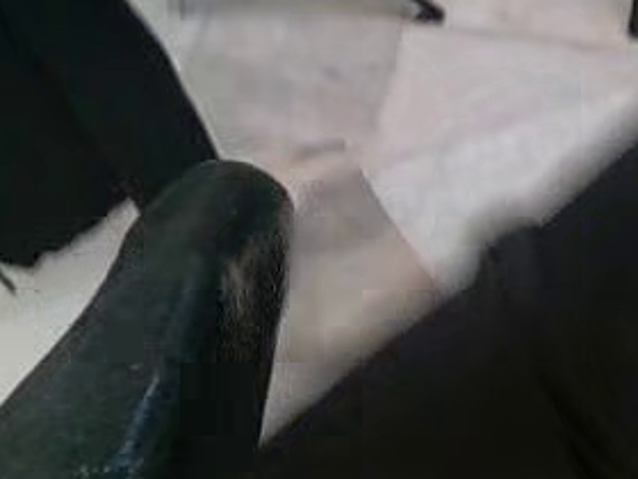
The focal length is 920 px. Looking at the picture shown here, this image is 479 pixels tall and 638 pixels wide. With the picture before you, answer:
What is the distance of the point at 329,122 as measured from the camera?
110.7cm

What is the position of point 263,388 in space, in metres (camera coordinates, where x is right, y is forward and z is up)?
(-0.005, 0.089, -0.014)

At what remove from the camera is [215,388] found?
7.1 cm

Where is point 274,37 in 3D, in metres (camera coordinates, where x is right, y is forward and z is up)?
(-0.056, 1.217, 0.267)

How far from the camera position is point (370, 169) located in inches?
41.23

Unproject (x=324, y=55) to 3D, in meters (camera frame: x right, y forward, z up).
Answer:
(0.010, 1.165, 0.234)

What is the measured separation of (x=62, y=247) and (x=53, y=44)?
0.871 feet

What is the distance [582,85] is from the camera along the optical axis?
0.999m

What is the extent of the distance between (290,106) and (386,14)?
0.174 meters

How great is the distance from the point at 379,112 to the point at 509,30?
18.7 cm

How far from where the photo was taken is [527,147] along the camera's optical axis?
0.986 meters

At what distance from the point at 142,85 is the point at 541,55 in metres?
0.475

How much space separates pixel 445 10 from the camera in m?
1.134

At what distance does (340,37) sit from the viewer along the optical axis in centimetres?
117.2

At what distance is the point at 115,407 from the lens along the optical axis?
2.50 inches

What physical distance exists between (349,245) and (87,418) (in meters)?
0.946

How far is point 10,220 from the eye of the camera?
0.908 metres
